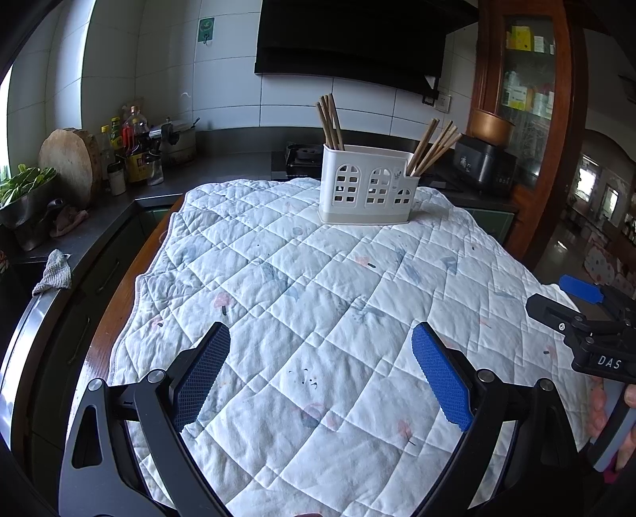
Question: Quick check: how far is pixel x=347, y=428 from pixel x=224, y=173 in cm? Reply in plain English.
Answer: roughly 80.5 cm

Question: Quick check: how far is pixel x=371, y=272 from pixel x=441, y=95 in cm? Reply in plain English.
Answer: roughly 126.3 cm

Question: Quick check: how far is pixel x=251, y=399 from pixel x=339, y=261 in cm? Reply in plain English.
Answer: roughly 24.0 cm

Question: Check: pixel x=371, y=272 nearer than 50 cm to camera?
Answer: yes

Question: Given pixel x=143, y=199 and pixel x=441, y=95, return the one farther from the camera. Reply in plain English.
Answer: Pixel x=441, y=95 is further away.

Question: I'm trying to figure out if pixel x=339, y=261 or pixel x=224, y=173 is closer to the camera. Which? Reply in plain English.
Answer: Looks like pixel x=339, y=261.

